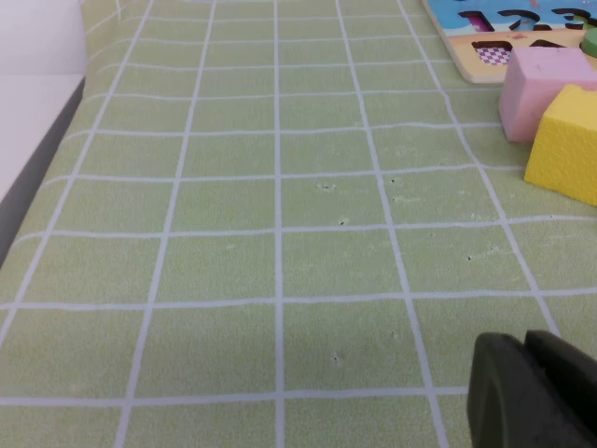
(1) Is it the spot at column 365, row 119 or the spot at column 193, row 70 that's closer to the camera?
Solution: spot at column 365, row 119
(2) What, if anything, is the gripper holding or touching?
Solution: Nothing that can be seen
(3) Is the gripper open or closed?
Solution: The dark fingers at the lower right look close together, but too little of the gripper is in view to be sure whether it is open or closed.
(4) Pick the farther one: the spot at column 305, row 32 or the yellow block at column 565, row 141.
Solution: spot at column 305, row 32
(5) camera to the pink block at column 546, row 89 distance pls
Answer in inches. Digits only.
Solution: 11.2
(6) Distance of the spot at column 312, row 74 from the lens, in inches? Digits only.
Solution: 14.6
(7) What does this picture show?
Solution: A green surface with a grid of pale lines, with a pink block, a yellow block and part of a colourful wooden board at the upper right, and dark gripper fingers at the lower right.
